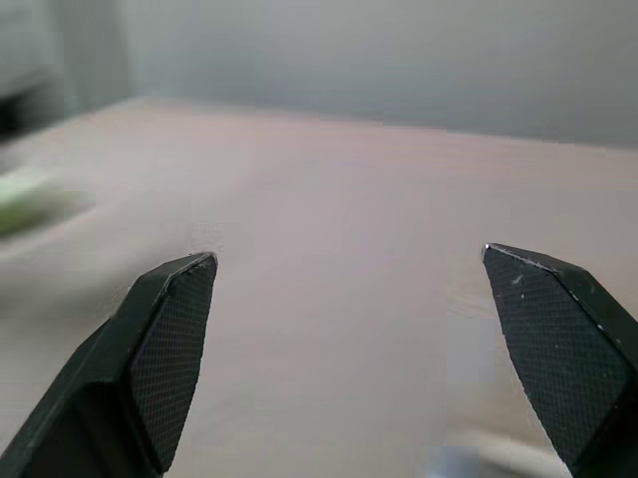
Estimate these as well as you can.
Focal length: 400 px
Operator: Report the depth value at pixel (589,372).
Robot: Looks like 6.5 cm.
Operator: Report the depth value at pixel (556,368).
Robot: Looks like 7.3 cm.
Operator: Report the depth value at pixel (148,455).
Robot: Looks like 6.5 cm.
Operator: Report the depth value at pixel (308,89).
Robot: Looks like 86.8 cm.
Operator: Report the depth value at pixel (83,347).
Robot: Looks like 6.2 cm.
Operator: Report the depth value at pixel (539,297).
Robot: Looks like 7.9 cm.
